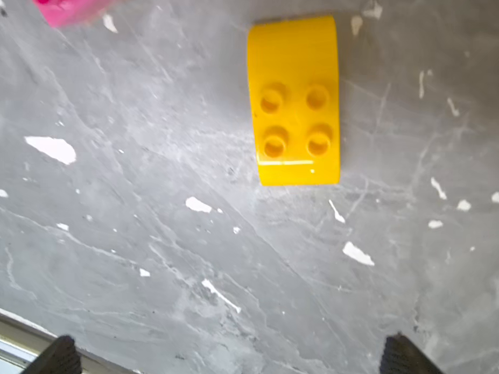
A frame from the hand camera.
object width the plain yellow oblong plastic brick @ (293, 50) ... 3.1 centimeters.
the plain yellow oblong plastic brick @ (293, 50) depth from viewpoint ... 13.0 centimeters.
